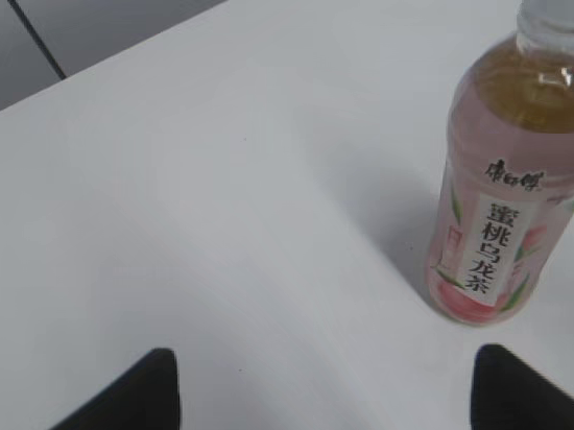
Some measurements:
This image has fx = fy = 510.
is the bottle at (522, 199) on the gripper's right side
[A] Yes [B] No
[A]
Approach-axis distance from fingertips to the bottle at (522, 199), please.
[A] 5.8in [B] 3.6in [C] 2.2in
[B]
